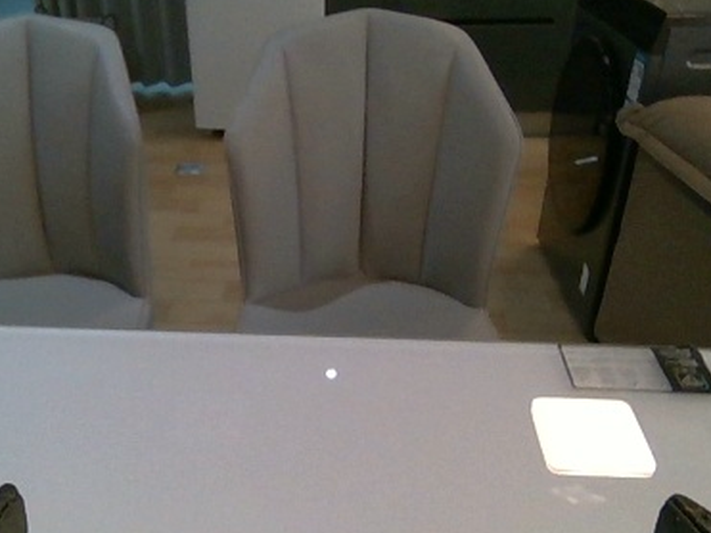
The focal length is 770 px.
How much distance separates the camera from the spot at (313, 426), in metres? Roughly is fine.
0.67
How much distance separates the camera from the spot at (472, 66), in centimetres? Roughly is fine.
123
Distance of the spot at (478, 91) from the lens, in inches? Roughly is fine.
48
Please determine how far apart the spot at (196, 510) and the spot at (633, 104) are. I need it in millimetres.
1600
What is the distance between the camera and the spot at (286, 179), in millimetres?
1321
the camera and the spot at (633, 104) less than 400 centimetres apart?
Yes
